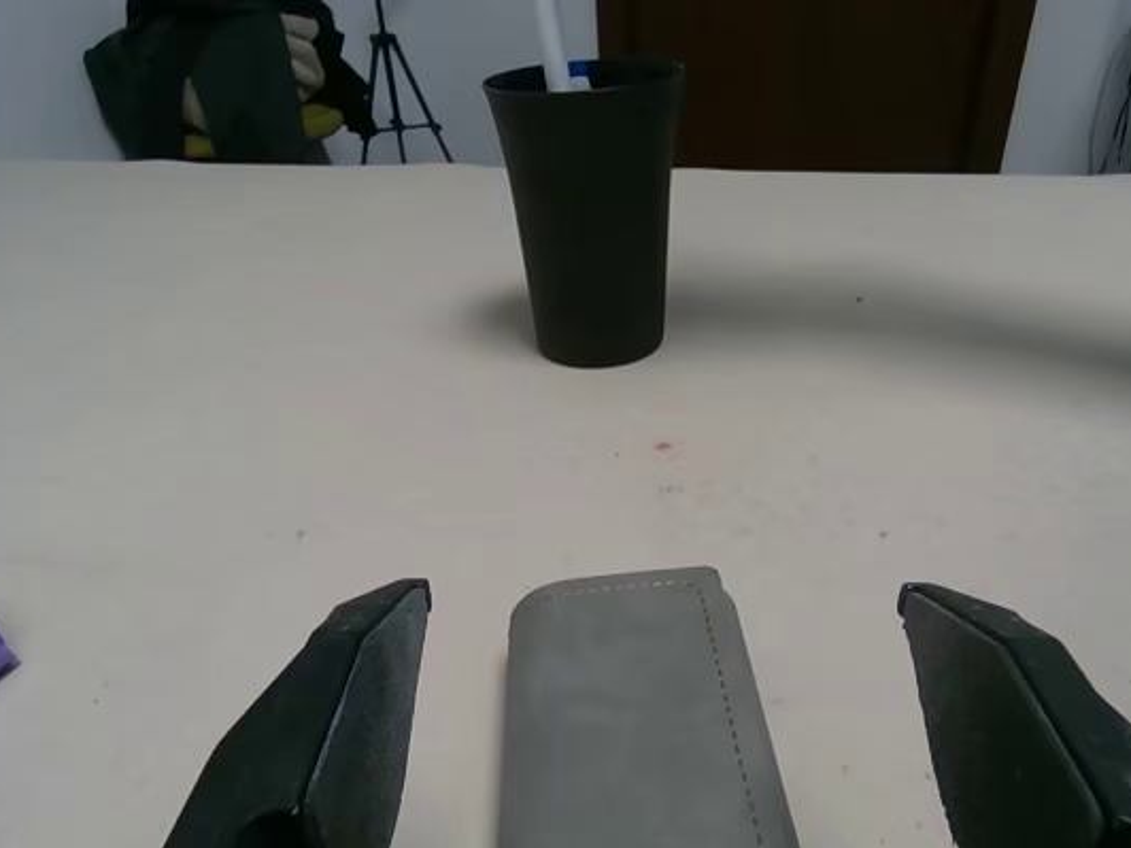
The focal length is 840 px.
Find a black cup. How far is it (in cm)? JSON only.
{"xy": [587, 154], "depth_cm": 31.3}
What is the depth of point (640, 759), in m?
0.169
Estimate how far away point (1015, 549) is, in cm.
25.3
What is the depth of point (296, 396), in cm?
37.4
